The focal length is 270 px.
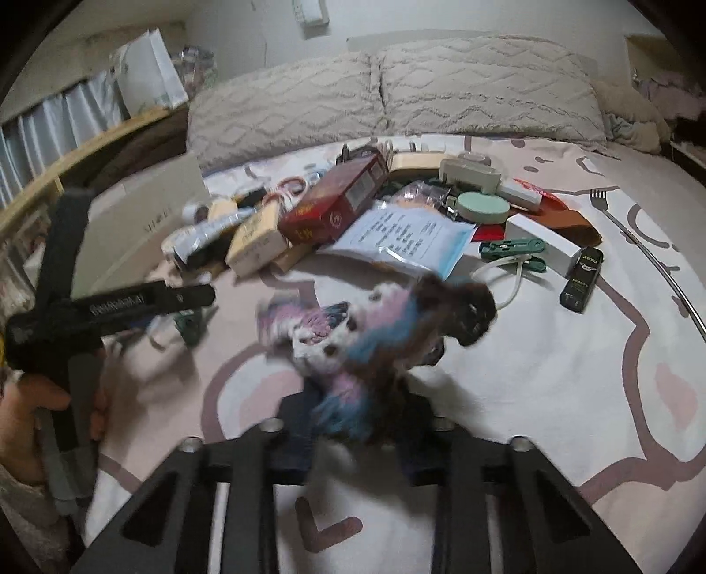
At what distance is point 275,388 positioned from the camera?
5.24 inches

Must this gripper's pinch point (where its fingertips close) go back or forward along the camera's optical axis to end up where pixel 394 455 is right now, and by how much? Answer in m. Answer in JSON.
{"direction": "back", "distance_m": 0.031}

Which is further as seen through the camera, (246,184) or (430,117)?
(430,117)

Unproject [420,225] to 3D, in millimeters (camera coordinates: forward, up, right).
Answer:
(174, 52, 43)

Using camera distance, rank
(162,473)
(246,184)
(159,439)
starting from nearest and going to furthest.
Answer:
(162,473) → (159,439) → (246,184)

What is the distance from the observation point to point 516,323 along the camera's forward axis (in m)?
0.14

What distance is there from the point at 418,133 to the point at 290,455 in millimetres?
694

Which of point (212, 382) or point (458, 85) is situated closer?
point (212, 382)

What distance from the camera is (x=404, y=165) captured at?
271 mm

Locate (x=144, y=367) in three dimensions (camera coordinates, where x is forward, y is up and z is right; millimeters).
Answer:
(162, -50, -165)

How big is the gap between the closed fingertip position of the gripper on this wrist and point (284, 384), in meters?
0.04

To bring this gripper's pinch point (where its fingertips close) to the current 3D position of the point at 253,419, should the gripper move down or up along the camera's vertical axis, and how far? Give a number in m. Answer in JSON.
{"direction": "down", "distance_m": 0.021}

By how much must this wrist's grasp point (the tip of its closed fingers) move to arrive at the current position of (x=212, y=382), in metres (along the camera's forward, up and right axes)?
(0.014, -0.011, -0.087)

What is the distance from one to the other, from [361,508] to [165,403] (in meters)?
0.13

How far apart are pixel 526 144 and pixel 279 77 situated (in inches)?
27.66

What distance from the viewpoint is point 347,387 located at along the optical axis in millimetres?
87

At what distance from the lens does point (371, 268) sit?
0.19 meters

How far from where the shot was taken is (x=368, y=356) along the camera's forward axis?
0.09 meters

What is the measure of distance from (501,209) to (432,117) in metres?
0.52

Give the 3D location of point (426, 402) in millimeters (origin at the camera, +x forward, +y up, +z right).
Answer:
(89, -34, 25)

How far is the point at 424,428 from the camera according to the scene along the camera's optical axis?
7.8cm

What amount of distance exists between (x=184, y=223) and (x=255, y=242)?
237 mm

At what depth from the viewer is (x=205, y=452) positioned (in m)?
0.07

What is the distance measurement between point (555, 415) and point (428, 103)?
0.72m

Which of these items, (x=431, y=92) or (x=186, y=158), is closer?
(x=186, y=158)

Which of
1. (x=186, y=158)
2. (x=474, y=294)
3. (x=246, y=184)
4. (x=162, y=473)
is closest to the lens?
(x=162, y=473)

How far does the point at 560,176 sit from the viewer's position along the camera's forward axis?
27.4 cm
